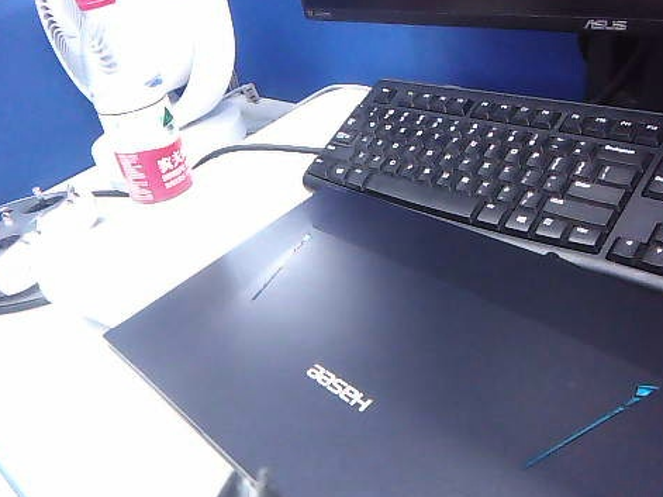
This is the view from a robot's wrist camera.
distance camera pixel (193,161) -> 76.9 cm.
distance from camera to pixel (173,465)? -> 39.4 cm.
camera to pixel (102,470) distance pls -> 40.3 cm.
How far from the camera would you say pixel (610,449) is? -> 31.4 cm.
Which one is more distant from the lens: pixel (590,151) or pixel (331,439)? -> Pixel (590,151).
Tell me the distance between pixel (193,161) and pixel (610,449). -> 58.2 cm.
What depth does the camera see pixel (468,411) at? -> 34.6 cm.
